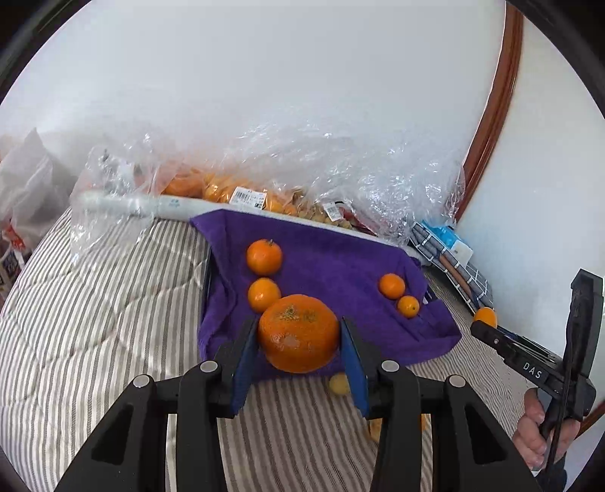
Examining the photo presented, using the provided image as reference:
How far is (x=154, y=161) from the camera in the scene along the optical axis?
21.8cm

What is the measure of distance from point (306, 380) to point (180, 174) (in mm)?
367

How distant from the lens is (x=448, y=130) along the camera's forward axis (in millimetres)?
478

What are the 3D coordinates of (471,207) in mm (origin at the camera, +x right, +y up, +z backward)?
(566, 179, -591)

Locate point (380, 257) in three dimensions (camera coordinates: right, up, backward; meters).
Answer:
(0.142, 0.008, -0.383)

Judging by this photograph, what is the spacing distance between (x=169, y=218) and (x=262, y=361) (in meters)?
0.25

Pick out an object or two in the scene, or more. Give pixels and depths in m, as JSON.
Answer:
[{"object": "purple towel", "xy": [340, 265], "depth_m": 0.338}, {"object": "large round mandarin", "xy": [299, 333], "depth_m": 0.101}]

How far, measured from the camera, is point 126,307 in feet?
0.58

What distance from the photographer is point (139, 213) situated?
0.27 m

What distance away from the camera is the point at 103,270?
192 mm

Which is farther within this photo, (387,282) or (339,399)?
(387,282)

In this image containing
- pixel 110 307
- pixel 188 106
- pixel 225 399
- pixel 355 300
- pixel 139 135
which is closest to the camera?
pixel 225 399

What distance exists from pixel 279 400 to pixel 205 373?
0.408 feet

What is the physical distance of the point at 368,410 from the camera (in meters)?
0.06

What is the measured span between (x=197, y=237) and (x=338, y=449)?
29.4 cm

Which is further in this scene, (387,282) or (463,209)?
(463,209)

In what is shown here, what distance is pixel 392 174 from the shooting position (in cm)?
40.5

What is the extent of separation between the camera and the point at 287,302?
0.375 feet
